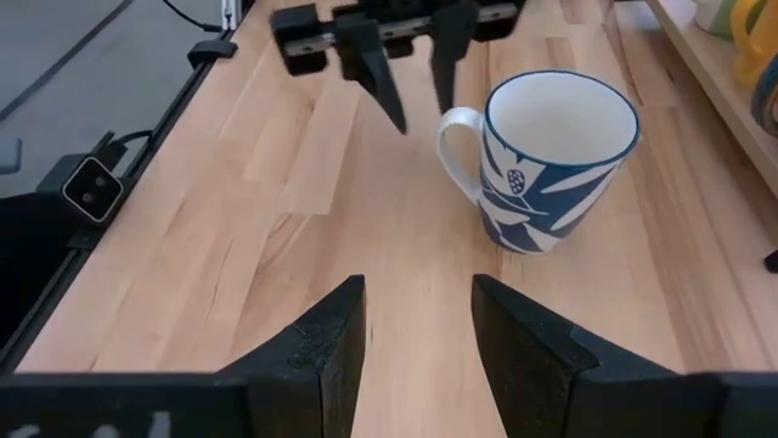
Please work out how wide the mug located at (557, 125) is.
(A) 12 centimetres
(B) 23 centimetres
Answer: (A)
Any idea how far the mug located at (557, 125) is from the handle located at (463, 116)?
(A) 6 centimetres
(B) 19 centimetres
(C) 11 centimetres
Answer: (A)
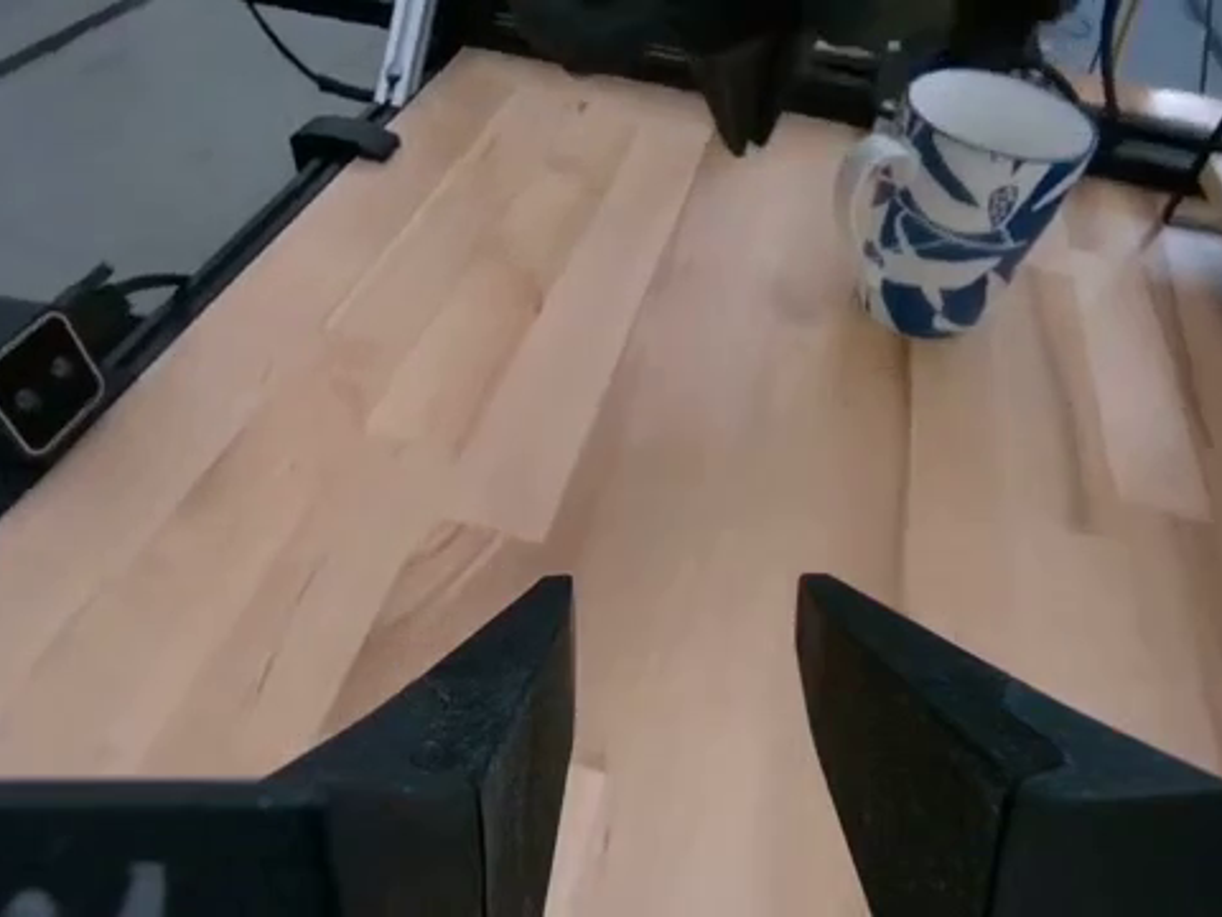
Any idea how far the handle located at (882, 154) is from the mug located at (948, 192)?
(A) 4 centimetres
(B) 9 centimetres
(C) 6 centimetres
(D) 2 centimetres
Answer: (A)
